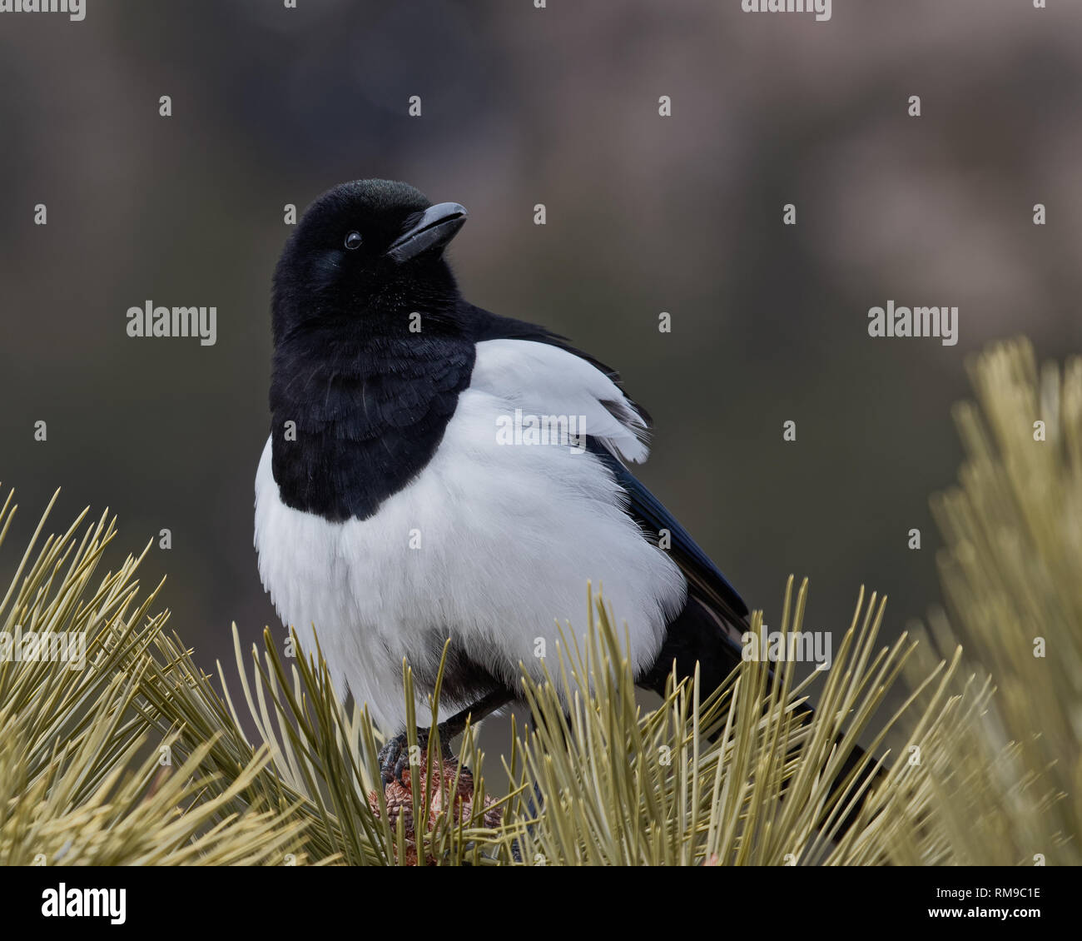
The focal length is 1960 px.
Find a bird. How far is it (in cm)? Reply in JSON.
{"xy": [454, 479], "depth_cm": 64.1}
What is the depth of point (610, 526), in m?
0.69
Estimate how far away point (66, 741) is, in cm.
46.7
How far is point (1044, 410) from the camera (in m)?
0.37
